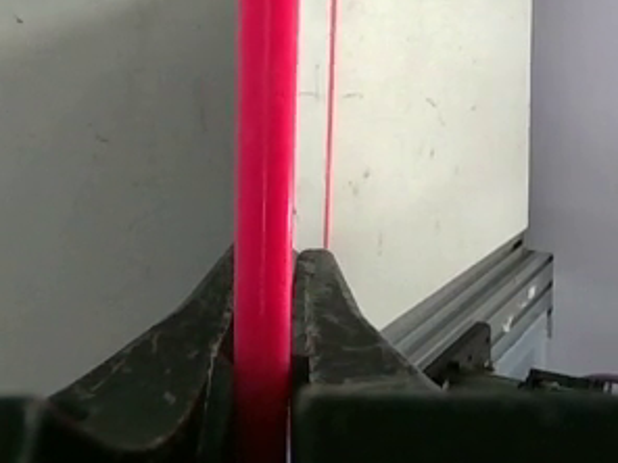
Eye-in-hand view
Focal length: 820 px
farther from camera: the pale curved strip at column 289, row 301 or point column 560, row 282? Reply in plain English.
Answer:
This image doesn't seem to have a pale curved strip in it.
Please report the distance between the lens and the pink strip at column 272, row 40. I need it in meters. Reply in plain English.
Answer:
About 0.084 m from the camera.
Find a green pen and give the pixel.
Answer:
I don't see any green pen in this image.
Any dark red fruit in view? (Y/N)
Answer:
N
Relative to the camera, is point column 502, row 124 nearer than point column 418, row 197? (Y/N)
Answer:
N
